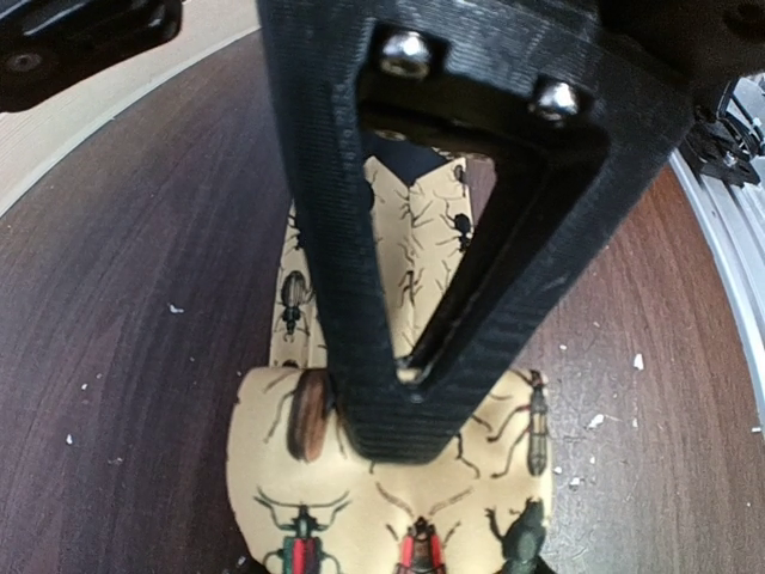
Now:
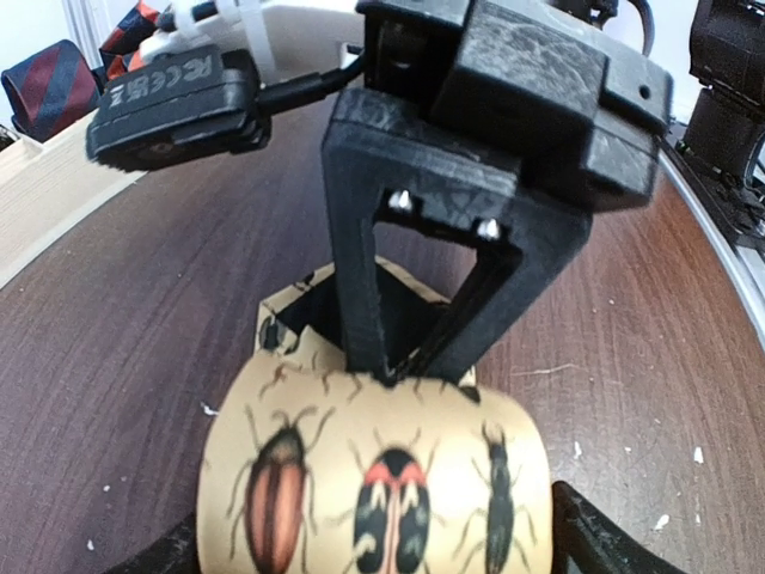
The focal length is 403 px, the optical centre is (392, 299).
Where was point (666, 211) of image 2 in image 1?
hidden
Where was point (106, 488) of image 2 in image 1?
[84, 386]
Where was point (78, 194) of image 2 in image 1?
[59, 133]
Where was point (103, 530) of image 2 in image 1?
[80, 424]
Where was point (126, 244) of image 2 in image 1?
[104, 174]
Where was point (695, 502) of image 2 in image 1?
[632, 406]
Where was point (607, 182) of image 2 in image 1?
moved
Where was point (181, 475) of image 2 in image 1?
[147, 367]
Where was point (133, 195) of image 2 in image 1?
[111, 130]
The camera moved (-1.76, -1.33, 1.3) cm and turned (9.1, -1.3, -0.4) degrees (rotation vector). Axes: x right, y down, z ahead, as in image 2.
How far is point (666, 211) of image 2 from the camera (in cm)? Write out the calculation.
In image 1: hidden, so can't triangulate
Estimated depth ~ 22.0 cm
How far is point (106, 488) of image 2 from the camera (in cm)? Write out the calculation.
In image 1: (84, 386)
Lens distortion: too large to triangulate
Estimated depth ~ 10.4 cm
